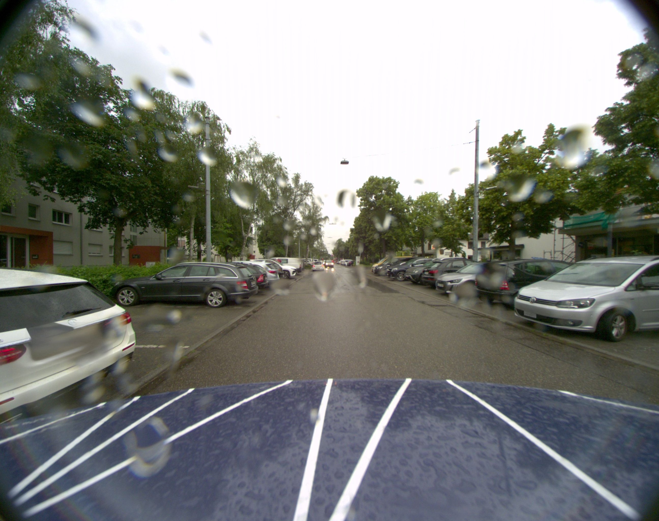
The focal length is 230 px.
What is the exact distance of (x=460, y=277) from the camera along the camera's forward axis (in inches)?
396

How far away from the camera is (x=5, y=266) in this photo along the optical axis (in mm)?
15018

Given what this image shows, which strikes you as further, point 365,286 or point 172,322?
point 365,286

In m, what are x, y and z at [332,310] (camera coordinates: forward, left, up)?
(7.62, -0.06, -1.58)

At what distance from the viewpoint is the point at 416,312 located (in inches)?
299

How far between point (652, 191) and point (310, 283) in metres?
17.9

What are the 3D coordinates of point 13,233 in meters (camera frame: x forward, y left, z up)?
(13.35, 18.34, 1.70)

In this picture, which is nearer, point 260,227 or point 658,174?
point 658,174

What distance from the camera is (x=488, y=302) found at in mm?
7640

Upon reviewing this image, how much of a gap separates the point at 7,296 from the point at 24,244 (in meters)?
21.6

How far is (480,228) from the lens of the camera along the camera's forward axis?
18.4 meters

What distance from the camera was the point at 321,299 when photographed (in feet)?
32.9

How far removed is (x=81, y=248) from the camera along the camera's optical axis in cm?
2252

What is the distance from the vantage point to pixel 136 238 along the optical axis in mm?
32454

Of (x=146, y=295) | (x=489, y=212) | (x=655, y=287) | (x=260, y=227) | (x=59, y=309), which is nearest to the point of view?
(x=59, y=309)

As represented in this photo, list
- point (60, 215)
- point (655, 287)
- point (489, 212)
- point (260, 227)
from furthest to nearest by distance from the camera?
point (260, 227)
point (60, 215)
point (489, 212)
point (655, 287)

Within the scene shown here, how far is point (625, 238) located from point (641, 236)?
133 cm

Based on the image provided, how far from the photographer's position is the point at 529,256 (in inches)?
1089

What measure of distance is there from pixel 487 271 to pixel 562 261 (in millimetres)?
24613

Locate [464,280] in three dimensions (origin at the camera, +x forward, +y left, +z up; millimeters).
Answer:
(9575, -5552, -704)

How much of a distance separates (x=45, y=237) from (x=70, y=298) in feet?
67.4

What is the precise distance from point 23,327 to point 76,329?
353 millimetres

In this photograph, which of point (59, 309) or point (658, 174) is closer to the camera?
point (59, 309)
